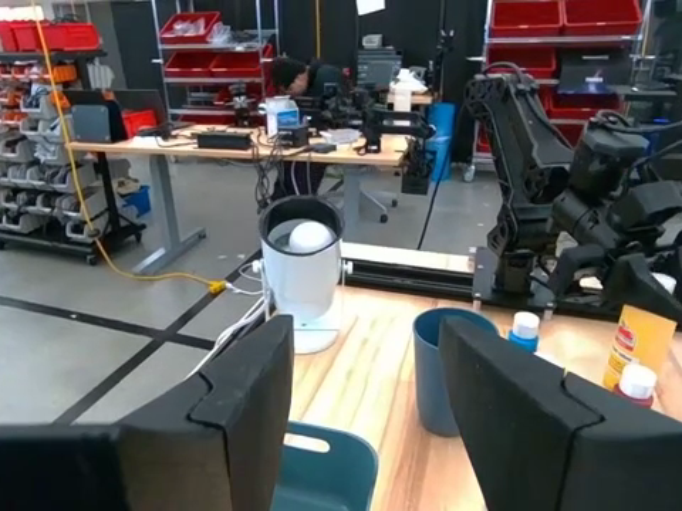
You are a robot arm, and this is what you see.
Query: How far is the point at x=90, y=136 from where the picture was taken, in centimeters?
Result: approx. 239.3 centimeters
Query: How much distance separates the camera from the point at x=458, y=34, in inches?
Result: approx. 161.4 inches
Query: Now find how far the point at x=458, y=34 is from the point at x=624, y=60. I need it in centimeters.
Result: approx. 133.6 centimeters
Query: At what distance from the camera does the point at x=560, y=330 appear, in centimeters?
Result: approx. 68.2 centimeters
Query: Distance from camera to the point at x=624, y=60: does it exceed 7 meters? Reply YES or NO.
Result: NO
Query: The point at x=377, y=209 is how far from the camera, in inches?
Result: approx. 140.2 inches
